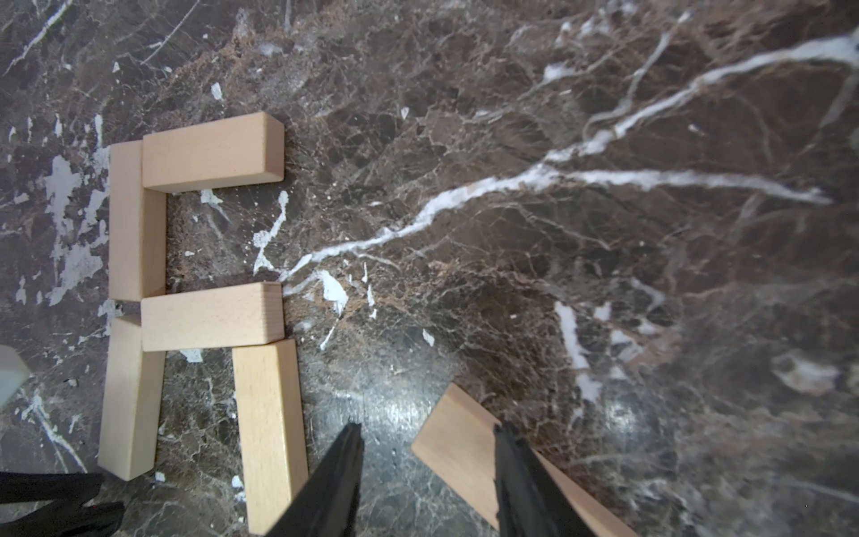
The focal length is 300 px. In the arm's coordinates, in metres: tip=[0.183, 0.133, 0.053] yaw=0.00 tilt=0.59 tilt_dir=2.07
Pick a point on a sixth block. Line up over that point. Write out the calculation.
Sixth block: pixel (465, 446)
Going straight down, the gripper lands at: (450, 404)
Offset right in the image ≈ 0.006 m
Offset up in the image ≈ -0.016 m
Image right, in the arm's axes = (cos(yaw), sin(yaw)) = (cos(0.00), sin(0.00)) = (1.000, 0.000)
Image up, in the arm's axes = (-sin(yaw), cos(yaw)) = (0.000, 1.000)
Move = offset right · image right + offset up · image up = 0.006 · (1.000, 0.000) + (-0.016) · (0.000, 1.000) = (0.006, -0.016) m
Target = tip + move = (0.183, 0.133) + (0.006, -0.016) = (0.189, 0.117) m
Length of the move = √(0.006² + (-0.016)²) = 0.017 m
Already lined up (within 0.02 m)? 0.017 < 0.02, so yes
